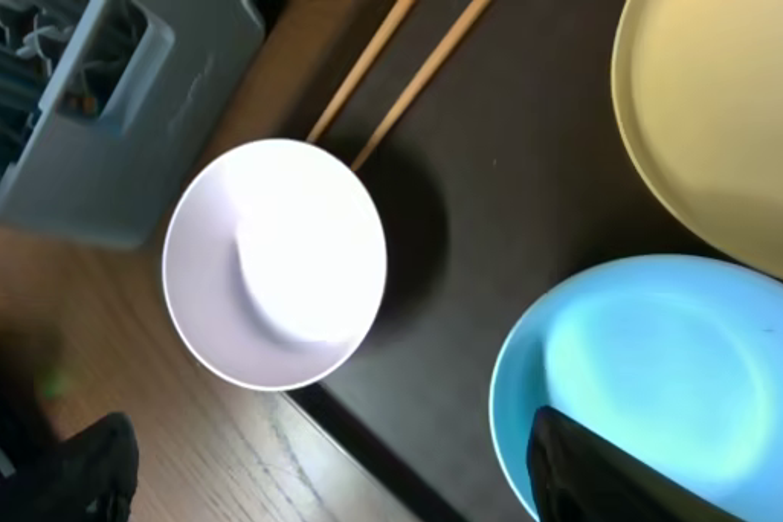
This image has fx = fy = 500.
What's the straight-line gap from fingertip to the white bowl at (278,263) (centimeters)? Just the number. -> 19.5
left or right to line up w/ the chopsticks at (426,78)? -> right
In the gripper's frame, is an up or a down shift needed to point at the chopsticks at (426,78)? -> up
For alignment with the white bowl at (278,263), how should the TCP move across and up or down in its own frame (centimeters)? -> 2.6 left / 4.2 down
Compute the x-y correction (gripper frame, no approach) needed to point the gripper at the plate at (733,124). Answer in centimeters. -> 17.4 right / 4.2 up
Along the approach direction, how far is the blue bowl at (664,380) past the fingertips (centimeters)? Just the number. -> 10.4
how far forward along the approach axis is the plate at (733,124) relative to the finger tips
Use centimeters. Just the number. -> 14.5
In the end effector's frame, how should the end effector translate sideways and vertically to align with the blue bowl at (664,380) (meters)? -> 0.149 right / 0.060 down
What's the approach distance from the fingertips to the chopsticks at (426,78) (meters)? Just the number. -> 0.206
